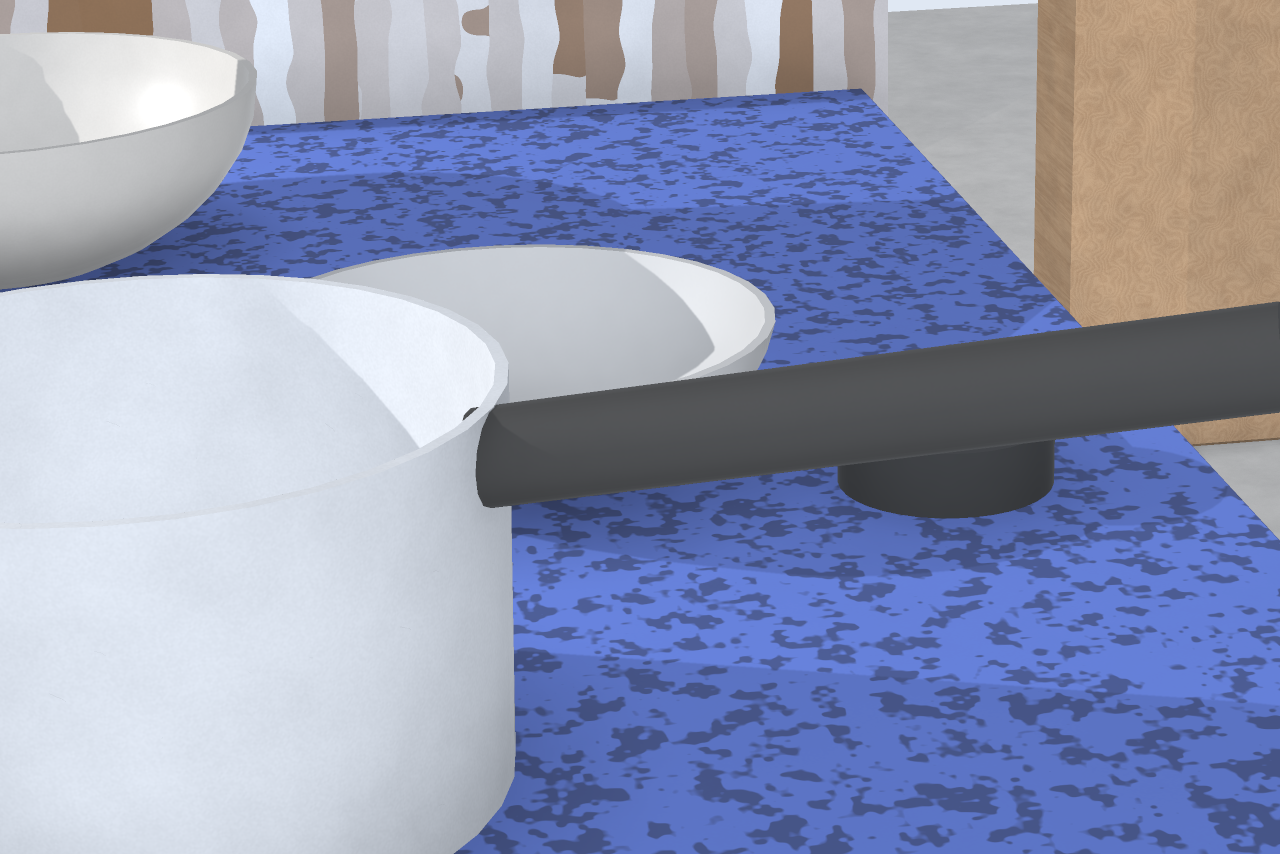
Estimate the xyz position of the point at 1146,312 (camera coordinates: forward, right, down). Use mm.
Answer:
(3164, 531, -120)

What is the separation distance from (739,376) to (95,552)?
13.8 centimetres

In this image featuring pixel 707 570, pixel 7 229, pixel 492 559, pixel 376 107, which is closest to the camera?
pixel 492 559

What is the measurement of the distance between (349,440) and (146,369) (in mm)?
54

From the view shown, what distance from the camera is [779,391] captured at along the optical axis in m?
0.619

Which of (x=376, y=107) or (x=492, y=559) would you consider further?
(x=376, y=107)

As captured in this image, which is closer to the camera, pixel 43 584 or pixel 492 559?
pixel 43 584

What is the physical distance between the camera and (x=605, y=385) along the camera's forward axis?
92.5 cm

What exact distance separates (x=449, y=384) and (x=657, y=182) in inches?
18.78

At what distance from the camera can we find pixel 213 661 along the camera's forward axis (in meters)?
0.600

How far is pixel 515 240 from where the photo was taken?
1.106 m

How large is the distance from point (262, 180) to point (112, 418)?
0.457m

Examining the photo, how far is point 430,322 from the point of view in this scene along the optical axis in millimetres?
712

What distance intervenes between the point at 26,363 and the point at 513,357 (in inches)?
8.99

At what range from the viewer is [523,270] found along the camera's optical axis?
947 mm

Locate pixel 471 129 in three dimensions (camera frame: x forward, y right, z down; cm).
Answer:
(126.5, -7.1, -12.5)

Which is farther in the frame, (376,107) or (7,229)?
(376,107)

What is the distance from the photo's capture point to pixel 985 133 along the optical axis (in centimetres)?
451.9

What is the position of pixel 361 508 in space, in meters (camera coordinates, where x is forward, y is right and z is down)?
(0.607, -0.056, 0.016)

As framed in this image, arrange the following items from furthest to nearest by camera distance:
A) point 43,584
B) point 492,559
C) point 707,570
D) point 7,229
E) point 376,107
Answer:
point 376,107 → point 7,229 → point 707,570 → point 492,559 → point 43,584

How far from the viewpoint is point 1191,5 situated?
10.039ft

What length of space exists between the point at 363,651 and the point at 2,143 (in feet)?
1.979

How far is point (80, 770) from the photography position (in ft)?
1.979
